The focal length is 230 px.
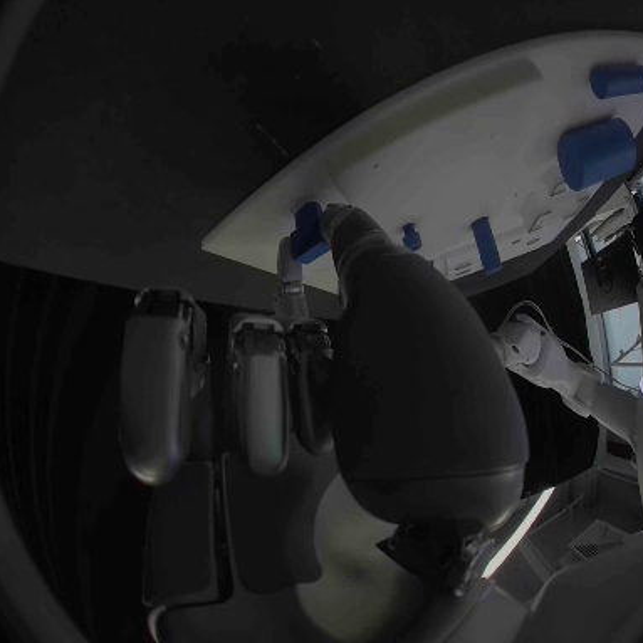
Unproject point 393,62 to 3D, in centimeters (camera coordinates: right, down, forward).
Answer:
(2.9, -8.5, 6.5)

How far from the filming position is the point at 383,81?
2.85 inches

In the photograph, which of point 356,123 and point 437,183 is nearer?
point 356,123

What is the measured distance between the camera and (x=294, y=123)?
0.089 meters

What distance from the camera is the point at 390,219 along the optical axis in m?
0.137

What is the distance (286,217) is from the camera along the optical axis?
0.472 feet

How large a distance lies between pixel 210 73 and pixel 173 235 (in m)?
0.112

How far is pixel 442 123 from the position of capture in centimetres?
7.1

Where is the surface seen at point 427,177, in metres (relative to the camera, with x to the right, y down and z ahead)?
(0.057, -0.062, 0.102)

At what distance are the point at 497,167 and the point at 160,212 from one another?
0.703 ft

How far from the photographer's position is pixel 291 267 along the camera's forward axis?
0.144m

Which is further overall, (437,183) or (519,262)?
(519,262)

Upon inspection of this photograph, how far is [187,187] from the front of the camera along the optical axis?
0.358ft

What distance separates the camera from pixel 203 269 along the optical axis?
0.653ft

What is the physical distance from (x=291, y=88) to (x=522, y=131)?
0.117m

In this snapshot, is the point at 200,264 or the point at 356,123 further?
the point at 200,264

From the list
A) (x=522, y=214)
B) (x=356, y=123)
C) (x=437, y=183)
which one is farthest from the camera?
(x=522, y=214)

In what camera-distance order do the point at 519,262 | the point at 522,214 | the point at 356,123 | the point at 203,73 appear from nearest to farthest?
the point at 203,73, the point at 356,123, the point at 522,214, the point at 519,262

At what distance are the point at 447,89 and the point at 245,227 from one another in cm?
13.6

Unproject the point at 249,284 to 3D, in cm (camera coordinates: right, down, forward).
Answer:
(-8.3, -3.3, 25.2)

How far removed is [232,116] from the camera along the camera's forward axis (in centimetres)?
8.0

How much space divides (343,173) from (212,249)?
116 millimetres

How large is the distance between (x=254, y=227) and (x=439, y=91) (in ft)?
0.421
